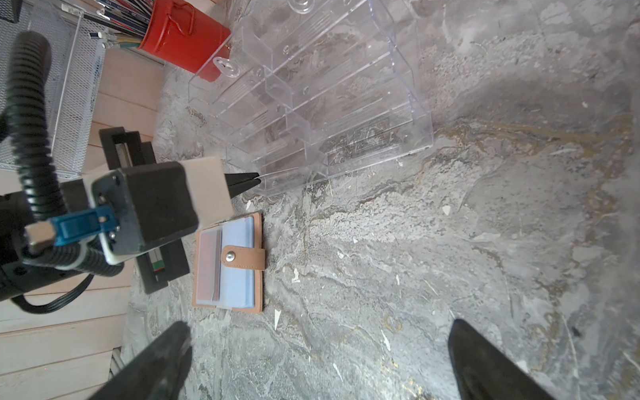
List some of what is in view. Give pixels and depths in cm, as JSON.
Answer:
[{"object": "red card", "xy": [209, 263], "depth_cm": 37.4}, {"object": "worktop", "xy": [491, 197], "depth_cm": 16.5}]

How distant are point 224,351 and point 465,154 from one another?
34.5 centimetres

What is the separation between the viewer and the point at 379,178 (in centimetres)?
22.1

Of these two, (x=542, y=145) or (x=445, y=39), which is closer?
(x=542, y=145)

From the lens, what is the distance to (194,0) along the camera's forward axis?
524 mm

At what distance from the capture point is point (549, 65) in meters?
0.151

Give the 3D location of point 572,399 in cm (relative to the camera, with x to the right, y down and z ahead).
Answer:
(12.4, 9.1, 13.6)

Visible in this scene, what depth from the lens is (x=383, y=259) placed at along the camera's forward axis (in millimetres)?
212

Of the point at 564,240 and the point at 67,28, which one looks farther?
the point at 67,28

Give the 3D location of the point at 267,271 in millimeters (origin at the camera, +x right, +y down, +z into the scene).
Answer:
(-60, 74, 307)

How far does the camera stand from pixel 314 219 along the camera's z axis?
0.267 meters

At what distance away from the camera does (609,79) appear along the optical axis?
0.134 metres

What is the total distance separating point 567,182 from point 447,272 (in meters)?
0.081

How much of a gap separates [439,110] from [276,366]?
26.9 centimetres

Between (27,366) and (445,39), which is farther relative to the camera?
(27,366)

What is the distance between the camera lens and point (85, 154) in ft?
2.022

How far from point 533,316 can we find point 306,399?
0.195m

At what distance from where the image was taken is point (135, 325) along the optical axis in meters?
0.587
